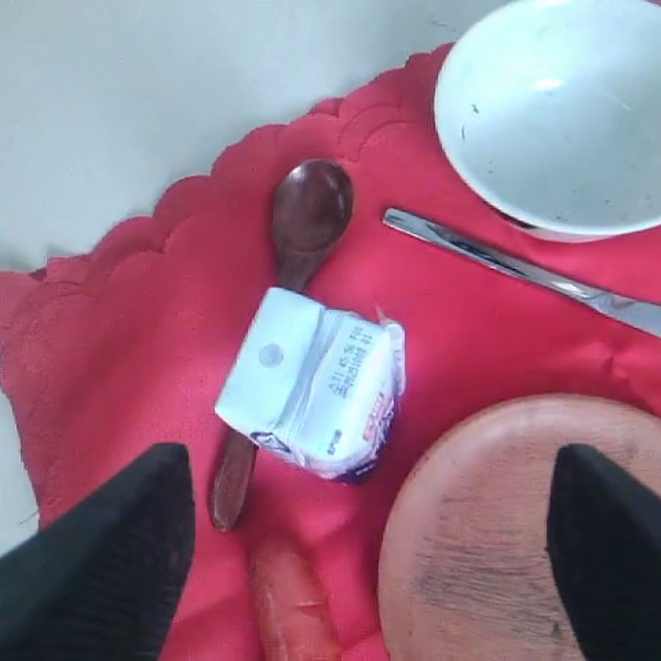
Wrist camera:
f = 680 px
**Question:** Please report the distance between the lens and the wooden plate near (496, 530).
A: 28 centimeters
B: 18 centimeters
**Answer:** A

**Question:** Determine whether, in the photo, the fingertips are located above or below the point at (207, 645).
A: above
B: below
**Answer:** A

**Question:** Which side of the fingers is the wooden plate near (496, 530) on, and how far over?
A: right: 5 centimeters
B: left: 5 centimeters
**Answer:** A

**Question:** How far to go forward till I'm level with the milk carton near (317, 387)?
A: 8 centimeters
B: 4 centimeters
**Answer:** A

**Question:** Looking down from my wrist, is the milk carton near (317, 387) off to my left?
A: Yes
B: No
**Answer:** A

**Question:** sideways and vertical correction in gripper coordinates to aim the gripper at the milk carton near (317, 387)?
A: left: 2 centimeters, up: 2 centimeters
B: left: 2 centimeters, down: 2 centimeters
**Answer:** B

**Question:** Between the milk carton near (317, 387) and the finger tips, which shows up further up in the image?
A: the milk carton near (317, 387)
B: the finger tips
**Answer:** A

